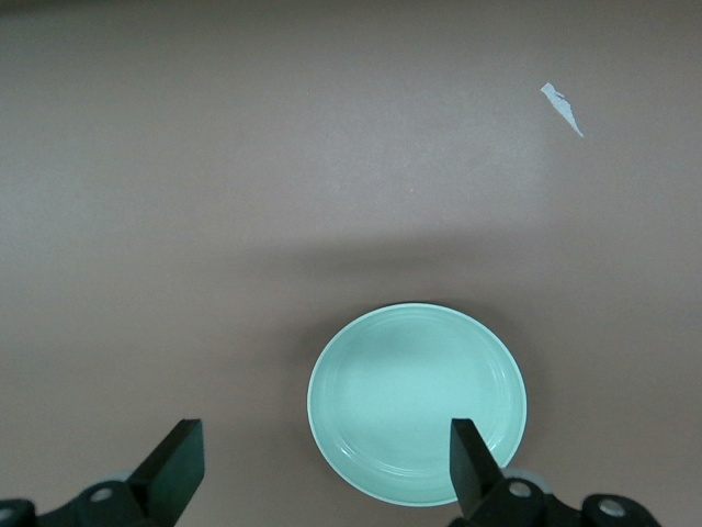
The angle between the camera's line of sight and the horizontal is 79 degrees.
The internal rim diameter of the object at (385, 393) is 18.8 cm.
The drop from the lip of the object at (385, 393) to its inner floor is 2.2 cm.
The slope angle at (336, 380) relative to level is 23 degrees.
